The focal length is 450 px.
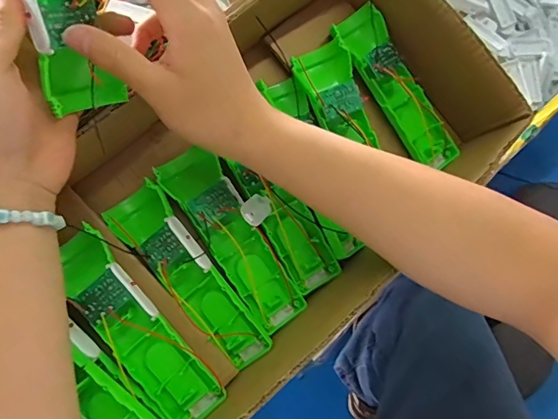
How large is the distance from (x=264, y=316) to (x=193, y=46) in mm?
214

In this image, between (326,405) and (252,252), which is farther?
(326,405)

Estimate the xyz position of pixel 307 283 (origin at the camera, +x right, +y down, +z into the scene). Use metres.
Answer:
(0.024, 0.063, 0.382)

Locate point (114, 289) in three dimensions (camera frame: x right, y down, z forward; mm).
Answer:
(-116, 56, 317)

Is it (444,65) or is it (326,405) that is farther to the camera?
(326,405)

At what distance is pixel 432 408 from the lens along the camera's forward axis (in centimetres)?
50.5

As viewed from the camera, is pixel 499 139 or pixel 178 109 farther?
pixel 499 139

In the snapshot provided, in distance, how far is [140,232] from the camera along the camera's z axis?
1.168 ft

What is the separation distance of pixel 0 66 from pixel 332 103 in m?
0.241

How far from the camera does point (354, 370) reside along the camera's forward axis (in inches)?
37.79

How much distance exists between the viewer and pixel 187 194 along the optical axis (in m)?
0.367

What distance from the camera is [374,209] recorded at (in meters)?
0.294

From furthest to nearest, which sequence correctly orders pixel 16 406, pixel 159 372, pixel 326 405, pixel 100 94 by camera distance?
pixel 326 405 > pixel 159 372 > pixel 100 94 > pixel 16 406

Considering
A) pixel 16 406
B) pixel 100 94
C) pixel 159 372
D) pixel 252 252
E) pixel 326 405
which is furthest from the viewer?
pixel 326 405

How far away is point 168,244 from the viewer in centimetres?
34.0

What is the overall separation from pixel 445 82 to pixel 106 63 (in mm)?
299

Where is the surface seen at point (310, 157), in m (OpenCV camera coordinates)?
(0.020, -0.033, 0.284)

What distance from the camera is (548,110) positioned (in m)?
0.432

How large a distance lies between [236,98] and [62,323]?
171mm

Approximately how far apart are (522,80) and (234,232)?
32.8 cm

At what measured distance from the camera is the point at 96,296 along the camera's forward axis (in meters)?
0.313

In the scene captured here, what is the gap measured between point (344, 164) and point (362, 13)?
0.633 feet

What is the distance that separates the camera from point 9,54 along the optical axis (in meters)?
0.240
